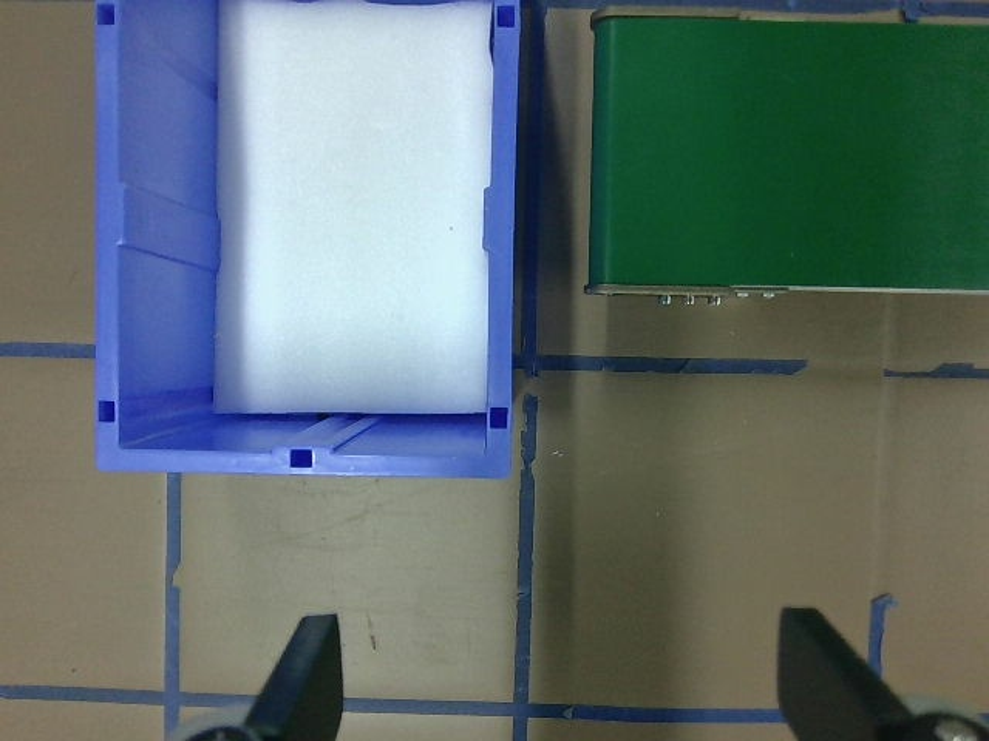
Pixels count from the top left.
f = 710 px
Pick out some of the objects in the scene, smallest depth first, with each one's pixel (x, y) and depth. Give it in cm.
- blue plastic bin: [158, 226], 37.8 cm
- green metal box: [730, 155], 40.1 cm
- white foam sheet: [354, 148], 44.7 cm

